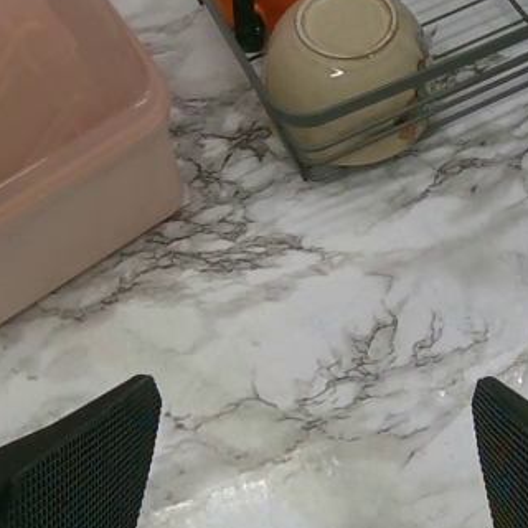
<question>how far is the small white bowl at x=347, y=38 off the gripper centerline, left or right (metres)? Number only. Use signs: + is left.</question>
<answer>-0.009</answer>
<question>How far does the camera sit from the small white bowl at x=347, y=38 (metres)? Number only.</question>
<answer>0.361</answer>
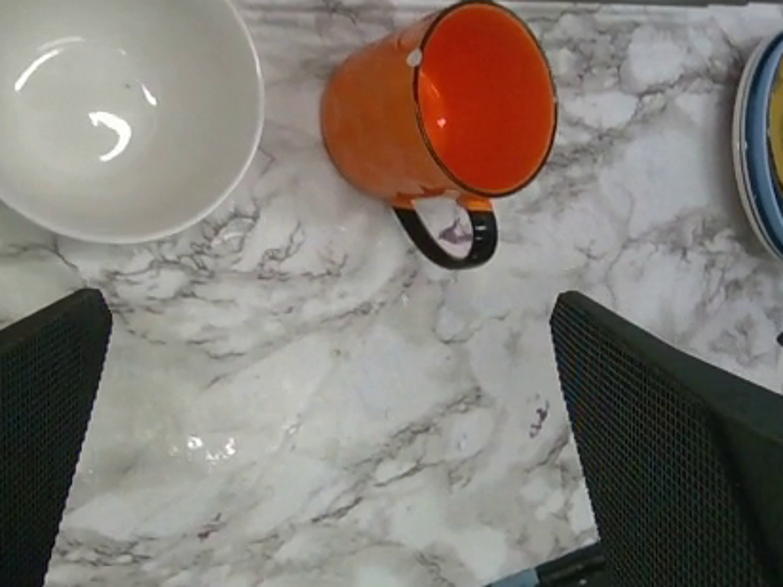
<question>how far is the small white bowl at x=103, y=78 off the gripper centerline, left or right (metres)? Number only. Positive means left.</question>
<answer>0.106</answer>
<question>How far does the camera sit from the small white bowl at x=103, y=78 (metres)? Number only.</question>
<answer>0.324</answer>
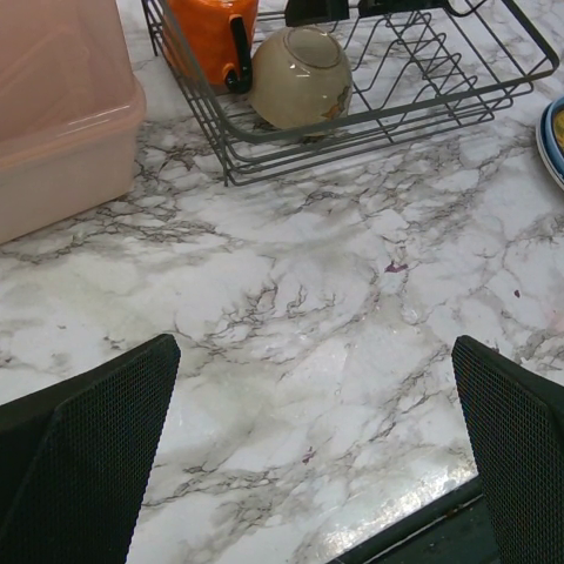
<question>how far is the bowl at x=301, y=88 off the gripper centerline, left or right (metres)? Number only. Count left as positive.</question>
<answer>0.024</answer>
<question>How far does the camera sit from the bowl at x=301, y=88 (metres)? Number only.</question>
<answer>0.429</answer>
